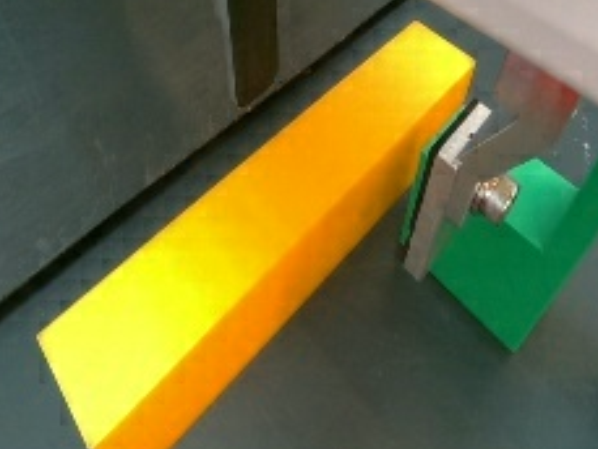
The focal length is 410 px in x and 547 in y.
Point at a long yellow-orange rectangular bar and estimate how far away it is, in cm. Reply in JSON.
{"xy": [144, 353], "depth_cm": 12.6}
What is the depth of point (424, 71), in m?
0.192
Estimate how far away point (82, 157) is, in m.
0.180
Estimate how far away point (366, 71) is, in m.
0.191
